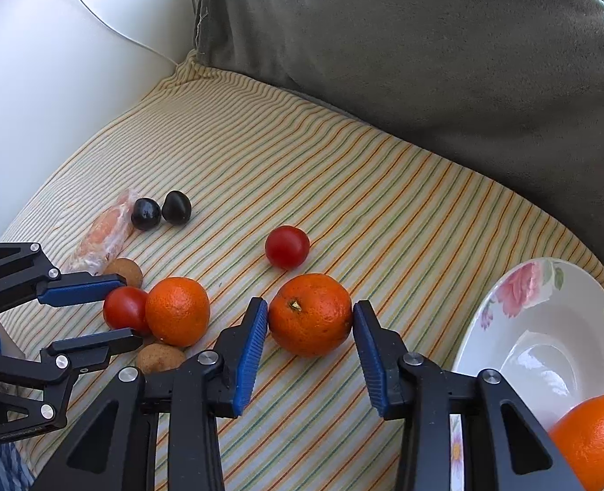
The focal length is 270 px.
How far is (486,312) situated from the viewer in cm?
10.5

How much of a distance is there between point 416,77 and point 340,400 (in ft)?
0.72

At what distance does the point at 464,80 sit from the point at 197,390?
8.76 inches

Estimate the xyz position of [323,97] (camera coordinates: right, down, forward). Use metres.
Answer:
(0.022, -0.151, 0.248)

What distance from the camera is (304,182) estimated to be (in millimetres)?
195

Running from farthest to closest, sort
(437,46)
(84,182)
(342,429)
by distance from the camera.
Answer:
(84,182)
(437,46)
(342,429)

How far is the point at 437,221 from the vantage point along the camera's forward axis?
169mm

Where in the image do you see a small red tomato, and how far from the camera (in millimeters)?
[287, 246], 148 millimeters

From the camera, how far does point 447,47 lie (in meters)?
0.13

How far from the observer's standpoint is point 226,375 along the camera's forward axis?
7.3cm

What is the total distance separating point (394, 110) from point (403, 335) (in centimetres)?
18.1

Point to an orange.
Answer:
(594, 438)

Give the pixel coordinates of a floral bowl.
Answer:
(543, 339)

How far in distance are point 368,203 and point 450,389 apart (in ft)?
0.45

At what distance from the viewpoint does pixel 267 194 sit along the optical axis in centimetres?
19.2

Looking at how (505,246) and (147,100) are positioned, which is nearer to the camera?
(505,246)

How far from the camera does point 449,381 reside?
6.9 cm

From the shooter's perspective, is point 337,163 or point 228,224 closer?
point 228,224

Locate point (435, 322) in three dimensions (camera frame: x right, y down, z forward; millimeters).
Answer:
(75, 43, 135)

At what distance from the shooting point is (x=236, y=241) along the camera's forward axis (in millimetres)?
172
